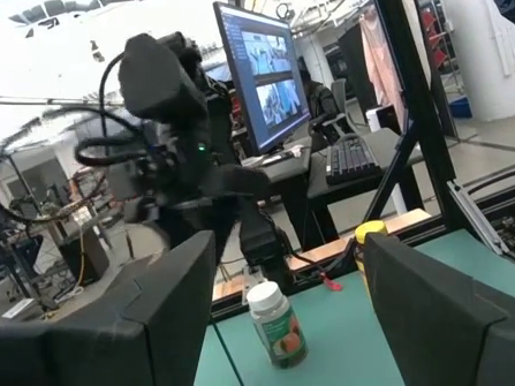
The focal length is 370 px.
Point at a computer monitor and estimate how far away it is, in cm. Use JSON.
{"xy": [257, 35], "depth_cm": 117.8}
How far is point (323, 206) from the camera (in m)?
1.09
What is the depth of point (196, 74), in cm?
41.9
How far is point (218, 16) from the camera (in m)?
0.97
